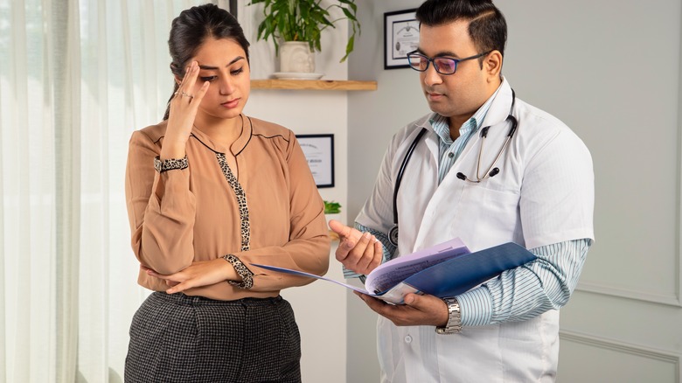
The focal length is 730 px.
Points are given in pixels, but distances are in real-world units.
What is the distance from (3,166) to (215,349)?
1432 millimetres

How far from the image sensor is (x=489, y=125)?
5.59 feet

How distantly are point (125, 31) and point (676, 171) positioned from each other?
221 centimetres

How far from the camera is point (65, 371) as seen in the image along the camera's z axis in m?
2.98

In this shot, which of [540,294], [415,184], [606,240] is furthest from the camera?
[606,240]

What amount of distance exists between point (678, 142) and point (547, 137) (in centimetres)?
120

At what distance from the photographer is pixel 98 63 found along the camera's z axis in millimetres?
2988

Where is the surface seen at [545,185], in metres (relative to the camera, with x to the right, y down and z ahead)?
(0.44, -0.01, 1.58)

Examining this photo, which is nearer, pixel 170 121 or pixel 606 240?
pixel 170 121

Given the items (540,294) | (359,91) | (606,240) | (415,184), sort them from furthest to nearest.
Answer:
(359,91)
(606,240)
(415,184)
(540,294)

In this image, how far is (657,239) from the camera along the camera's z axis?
2656 mm

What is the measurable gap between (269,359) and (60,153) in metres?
1.51

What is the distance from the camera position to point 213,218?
188cm

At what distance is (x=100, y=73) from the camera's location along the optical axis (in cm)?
299

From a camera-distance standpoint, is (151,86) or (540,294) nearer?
(540,294)

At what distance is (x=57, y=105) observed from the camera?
291 cm

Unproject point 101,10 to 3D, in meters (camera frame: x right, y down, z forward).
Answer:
(-0.97, -0.73, 2.96)

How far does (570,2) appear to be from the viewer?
2.87 meters

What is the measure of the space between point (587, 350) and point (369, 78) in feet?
5.53

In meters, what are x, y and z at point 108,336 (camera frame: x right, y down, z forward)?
(-1.00, 0.62, 3.12)

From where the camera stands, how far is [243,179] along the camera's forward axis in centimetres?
194

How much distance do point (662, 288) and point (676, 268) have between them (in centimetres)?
9
